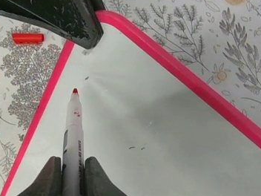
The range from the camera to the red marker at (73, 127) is 16.0 centimetres.
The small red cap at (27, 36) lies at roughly 41.3 centimetres from the camera.
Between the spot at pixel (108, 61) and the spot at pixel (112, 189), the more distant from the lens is the spot at pixel (108, 61).
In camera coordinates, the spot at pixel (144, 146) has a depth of 19.8 centimetres.
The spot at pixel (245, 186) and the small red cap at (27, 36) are 33.3 centimetres apart.
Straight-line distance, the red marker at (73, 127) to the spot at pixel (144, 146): 5.5 centimetres.
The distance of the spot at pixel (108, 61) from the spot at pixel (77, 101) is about 3.1 centimetres.
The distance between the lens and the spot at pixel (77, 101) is 18.2 centimetres.
